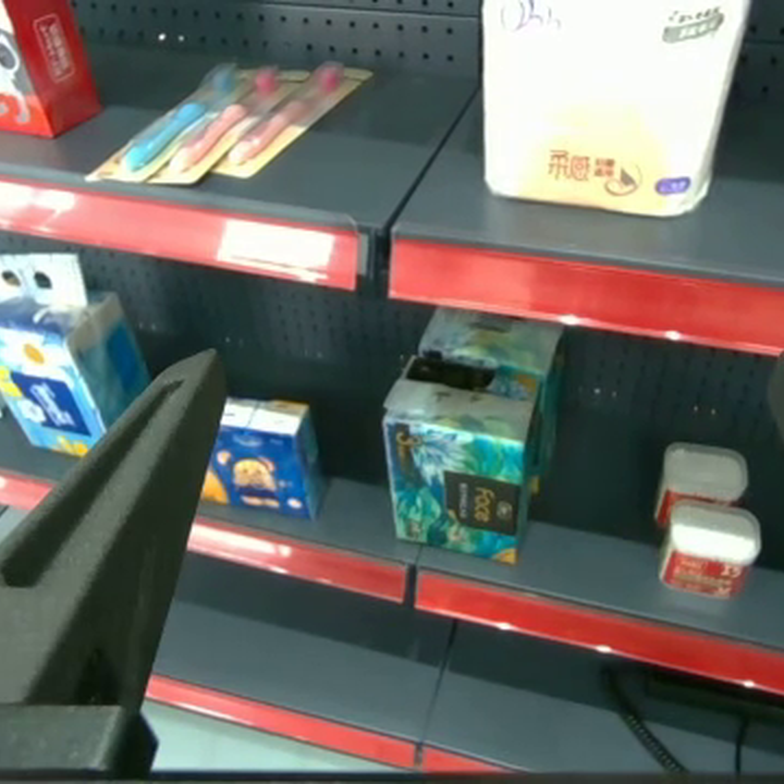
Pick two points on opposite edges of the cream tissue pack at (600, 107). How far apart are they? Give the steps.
Physical span ≈ 15.3 cm
Edges: (484, 107), (724, 107)
Span in pixels = 724 - 484 = 240 px
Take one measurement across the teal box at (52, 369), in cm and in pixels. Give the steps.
Physical span ≈ 15.7 cm
Edges: (6, 396), (129, 327)
Span in pixels = sqrt((129 - 6)^2 + (396 - 327)^2) = 141 px
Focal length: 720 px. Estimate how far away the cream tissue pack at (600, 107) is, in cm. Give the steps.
Depth = focal length * physical span / span in pixels = 720 * 15.3 / 240 = 45.9 cm
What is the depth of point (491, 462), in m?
0.648
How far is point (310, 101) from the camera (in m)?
0.621
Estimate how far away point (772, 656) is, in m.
0.682
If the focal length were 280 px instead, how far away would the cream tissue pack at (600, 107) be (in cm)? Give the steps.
Depth = focal length * physical span / span in pixels = 280 * 15.3 / 240 = 17.9 cm
